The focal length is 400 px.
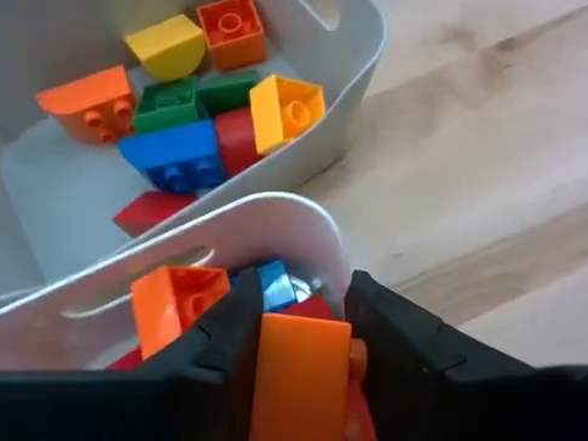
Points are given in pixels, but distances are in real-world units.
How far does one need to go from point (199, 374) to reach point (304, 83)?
6.40 inches

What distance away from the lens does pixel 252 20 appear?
0.732 ft

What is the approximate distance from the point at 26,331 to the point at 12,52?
153 mm

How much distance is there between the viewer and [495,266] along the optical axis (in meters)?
0.202

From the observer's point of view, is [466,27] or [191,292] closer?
[191,292]

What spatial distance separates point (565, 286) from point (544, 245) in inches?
0.83

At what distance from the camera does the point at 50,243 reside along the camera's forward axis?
0.674 ft

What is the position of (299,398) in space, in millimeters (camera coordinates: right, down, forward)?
(1, 37, 81)

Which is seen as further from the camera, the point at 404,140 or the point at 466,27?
the point at 466,27

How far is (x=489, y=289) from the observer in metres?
0.198

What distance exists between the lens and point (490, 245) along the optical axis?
0.674 feet

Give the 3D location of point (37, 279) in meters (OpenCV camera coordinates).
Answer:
(-0.131, 0.030, 0.192)

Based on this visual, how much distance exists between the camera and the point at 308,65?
221 millimetres

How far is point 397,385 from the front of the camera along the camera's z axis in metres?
0.073

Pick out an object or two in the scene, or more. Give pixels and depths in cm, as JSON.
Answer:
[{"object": "orange block", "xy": [299, 374], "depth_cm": 8.3}]

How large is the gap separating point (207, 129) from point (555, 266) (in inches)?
7.18

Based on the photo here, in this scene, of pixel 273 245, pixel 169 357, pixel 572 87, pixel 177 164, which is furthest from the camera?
pixel 572 87

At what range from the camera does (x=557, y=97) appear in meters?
0.234
